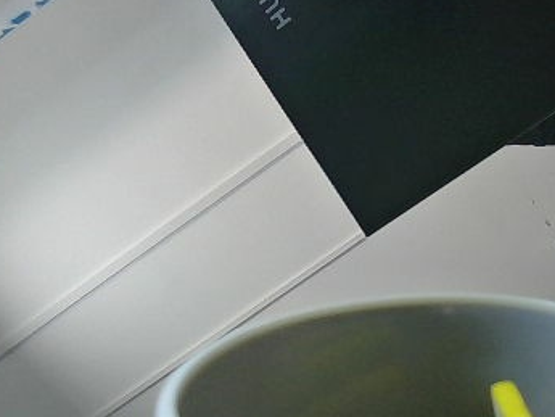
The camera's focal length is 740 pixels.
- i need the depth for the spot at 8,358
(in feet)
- ~9.5 feet
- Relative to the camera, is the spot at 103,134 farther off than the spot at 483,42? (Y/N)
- Y
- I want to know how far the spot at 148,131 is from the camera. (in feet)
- ~8.8 feet
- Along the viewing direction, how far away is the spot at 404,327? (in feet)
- ~0.5 feet
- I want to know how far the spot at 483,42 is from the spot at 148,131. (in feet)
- ~6.9 feet
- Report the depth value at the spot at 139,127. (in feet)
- ~8.8 feet
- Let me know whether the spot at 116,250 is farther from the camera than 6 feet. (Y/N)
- Y
